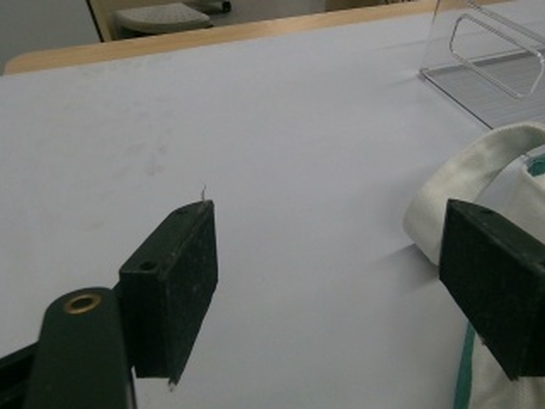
Question: Is the surface at (363, 242) nearer the camera than the surface at (413, 86) is? Return a boolean.
Answer: true

Question: quick check: the surface at (235, 186) or the surface at (57, 276) closer to cam? Reply in plain English.
Answer: Going with the surface at (57, 276).

Question: what is distance of the surface at (63, 113) to the camera
Report lengths in metres. Reply in plain English.
Answer: It's about 0.311 m away.

Question: Depth of the surface at (96, 113) from the viewer? Report lengths in metres. Reply in plain English.
Answer: Its depth is about 0.309 m.

Question: Camera-to-surface at (184, 123) range? Report lengths in metres. Reply in plain English.
Answer: It's about 0.298 m away.

